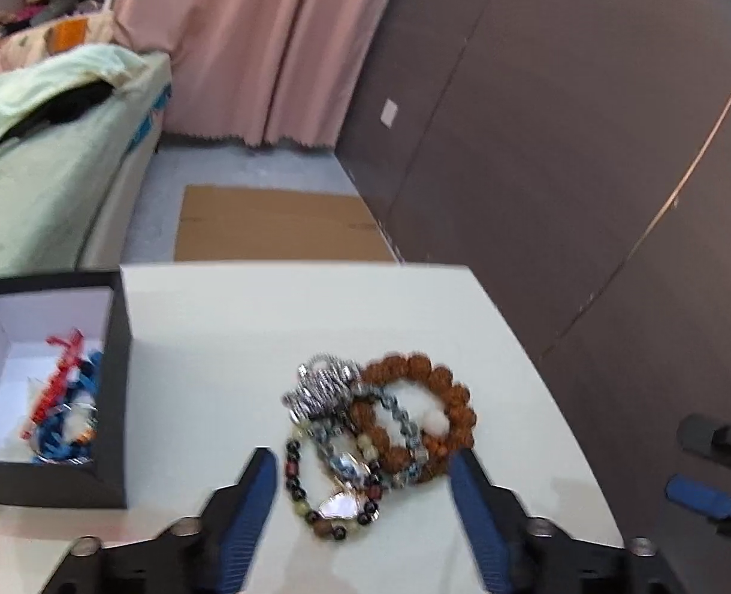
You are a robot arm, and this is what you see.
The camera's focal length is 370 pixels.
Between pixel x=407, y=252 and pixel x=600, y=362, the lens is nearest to pixel x=600, y=362.
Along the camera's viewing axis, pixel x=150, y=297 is 23.4cm out.
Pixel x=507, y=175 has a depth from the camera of 77.2cm.
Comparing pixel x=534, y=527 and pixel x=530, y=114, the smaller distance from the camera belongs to pixel x=534, y=527.
